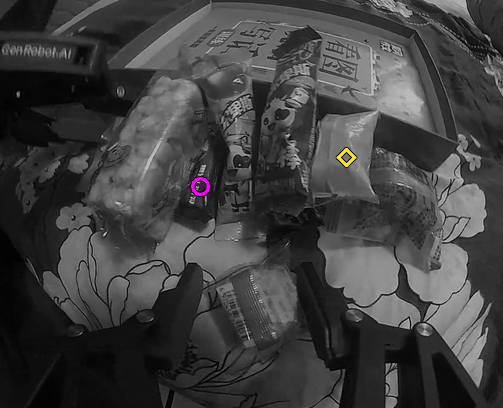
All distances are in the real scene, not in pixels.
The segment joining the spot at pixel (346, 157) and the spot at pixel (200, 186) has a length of 7.8 centimetres.
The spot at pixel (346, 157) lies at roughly 10.0 centimetres from the camera.
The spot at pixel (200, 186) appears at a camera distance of 13.3 centimetres.
